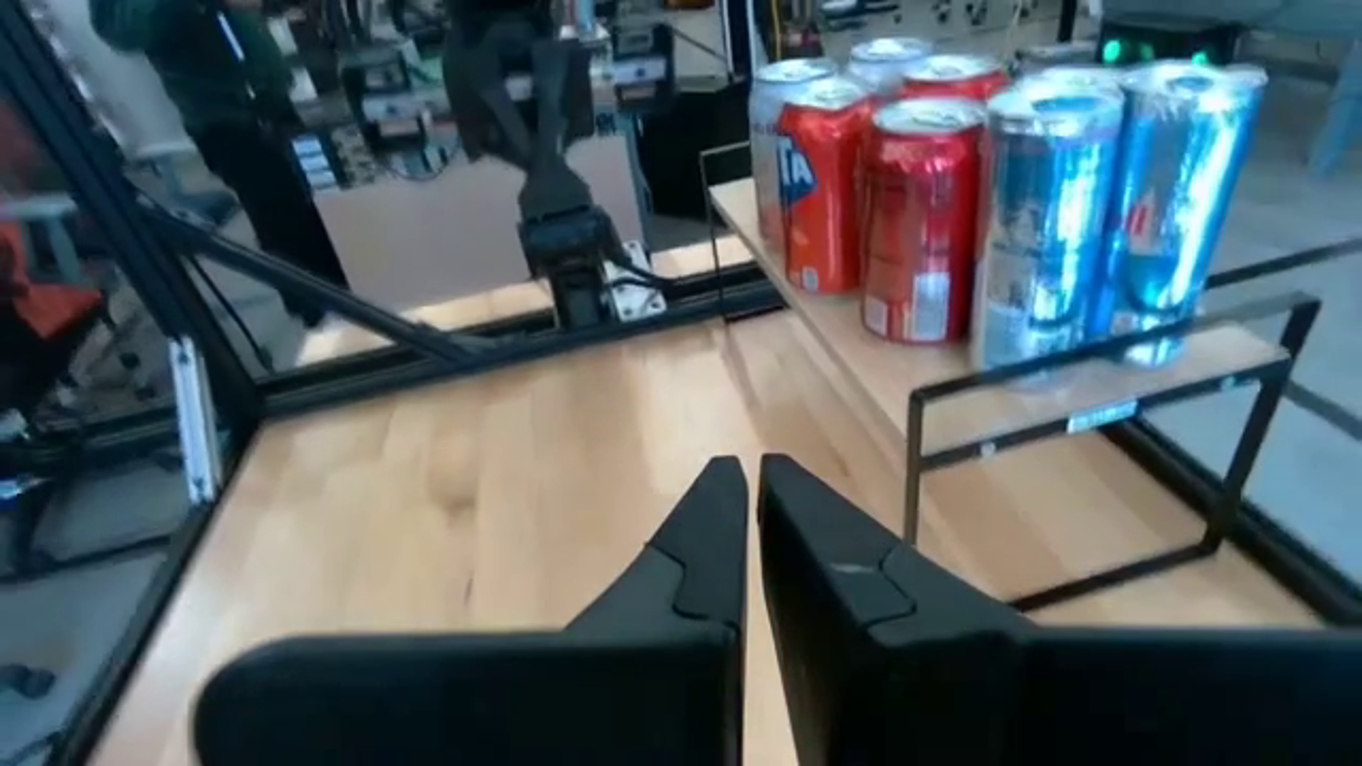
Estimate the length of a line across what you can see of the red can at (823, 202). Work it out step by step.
True size ≈ 12.6 cm
Opposite edges: (823, 81), (823, 292)
Size in the image = 292 − 81 = 211 px
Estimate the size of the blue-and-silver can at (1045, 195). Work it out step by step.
True size ≈ 12.2 cm
Opposite edges: (1030, 357), (1057, 82)
Size in the image = √((1057 − 1030)² + (357 − 82)²) = 276 px
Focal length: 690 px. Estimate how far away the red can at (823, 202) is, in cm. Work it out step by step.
Distance from the camera = focal length × true size / size in the image = 690 × 12.6 / 211 = 41.2 cm
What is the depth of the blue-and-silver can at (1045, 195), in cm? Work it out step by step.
Distance from the camera = focal length × true size / size in the image = 690 × 12.2 / 276 = 30.5 cm
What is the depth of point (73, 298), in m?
2.424
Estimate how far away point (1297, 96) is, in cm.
308.0
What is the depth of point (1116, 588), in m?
0.410
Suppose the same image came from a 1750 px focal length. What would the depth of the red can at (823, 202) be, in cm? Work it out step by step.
Distance from the camera = focal length × true size / size in the image = 1750 × 12.6 / 211 = 104.5 cm
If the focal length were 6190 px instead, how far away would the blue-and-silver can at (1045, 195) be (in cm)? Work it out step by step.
Distance from the camera = focal length × true size / size in the image = 6190 × 12.2 / 276 = 273.6 cm
